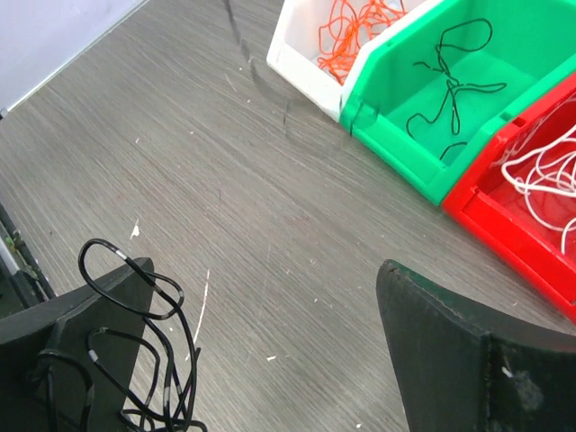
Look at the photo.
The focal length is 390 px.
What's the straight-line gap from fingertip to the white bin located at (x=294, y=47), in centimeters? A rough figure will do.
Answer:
Distance is 33 cm.
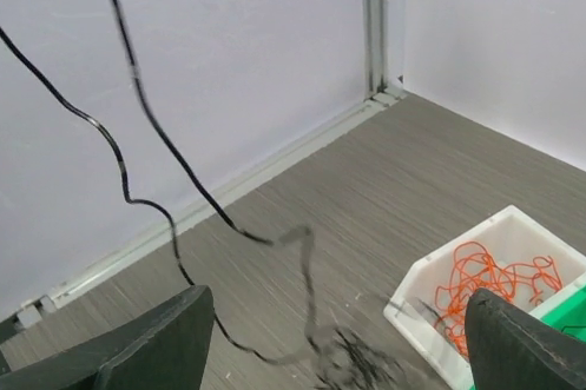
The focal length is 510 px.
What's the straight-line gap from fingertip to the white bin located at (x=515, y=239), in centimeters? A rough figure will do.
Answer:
Distance is 45 cm.
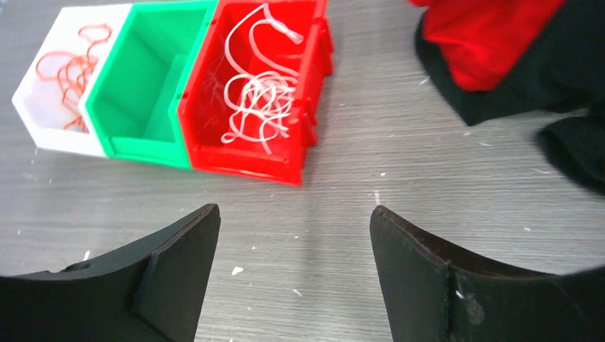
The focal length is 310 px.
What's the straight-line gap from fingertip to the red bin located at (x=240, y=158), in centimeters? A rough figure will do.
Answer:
Distance is 16 cm.
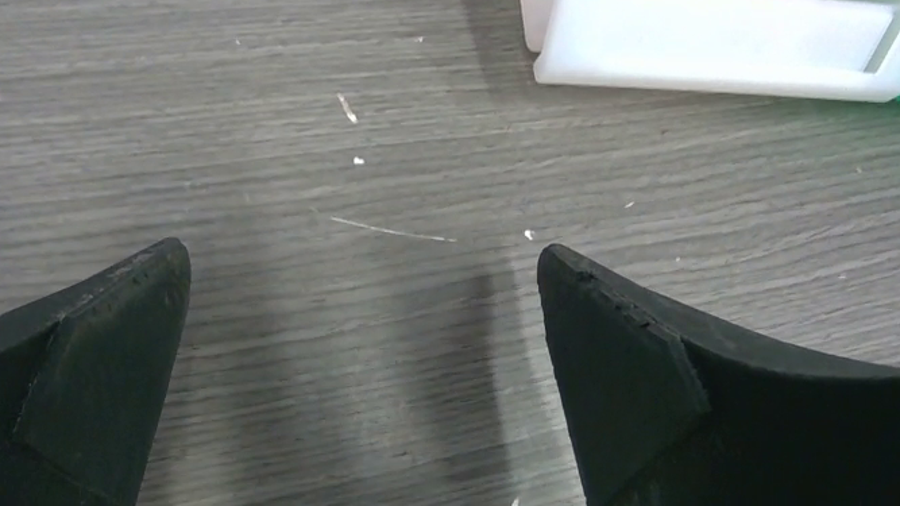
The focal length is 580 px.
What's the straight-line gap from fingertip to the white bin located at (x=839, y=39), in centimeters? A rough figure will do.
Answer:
Distance is 15 cm.
